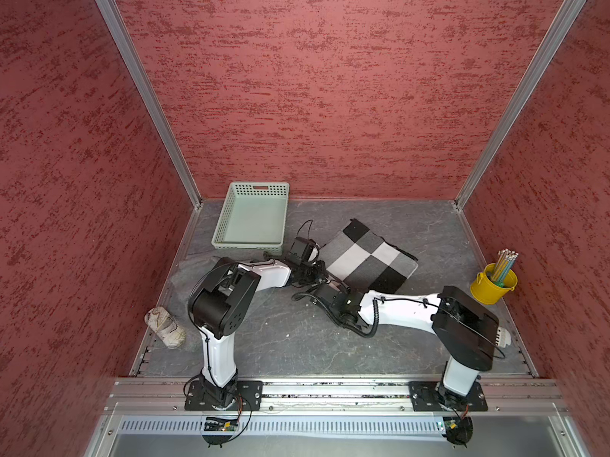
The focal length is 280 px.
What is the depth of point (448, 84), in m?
0.88
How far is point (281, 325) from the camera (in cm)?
88.2
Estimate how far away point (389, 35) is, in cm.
76.3
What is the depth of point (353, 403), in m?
0.75
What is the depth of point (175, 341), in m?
0.82
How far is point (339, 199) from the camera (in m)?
1.26
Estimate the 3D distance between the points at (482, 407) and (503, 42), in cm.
101.7
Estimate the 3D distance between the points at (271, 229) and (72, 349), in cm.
68.4
